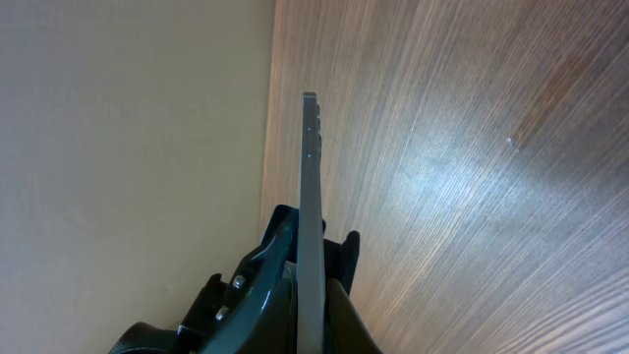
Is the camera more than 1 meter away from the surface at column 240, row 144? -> Nope.
